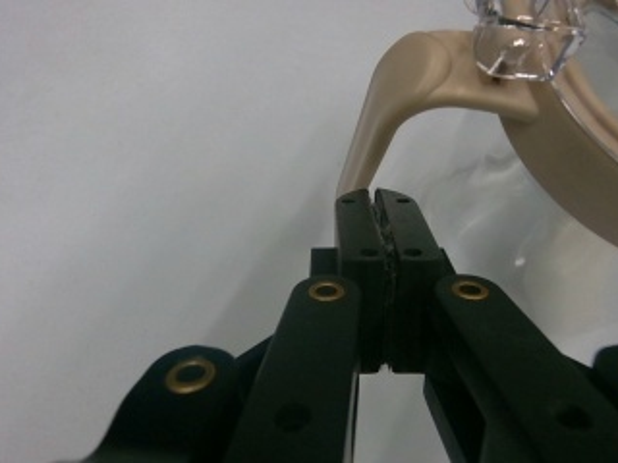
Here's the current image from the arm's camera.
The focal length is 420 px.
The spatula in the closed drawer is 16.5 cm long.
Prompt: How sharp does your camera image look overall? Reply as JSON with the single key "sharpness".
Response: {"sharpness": "slightly soft"}

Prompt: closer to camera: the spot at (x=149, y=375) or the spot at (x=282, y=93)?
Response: spot at (x=149, y=375)

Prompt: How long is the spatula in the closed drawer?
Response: 16.5 cm

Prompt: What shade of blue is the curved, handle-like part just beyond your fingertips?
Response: It isn't blue; the curved part is tan.

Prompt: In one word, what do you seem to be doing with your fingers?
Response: Grasping

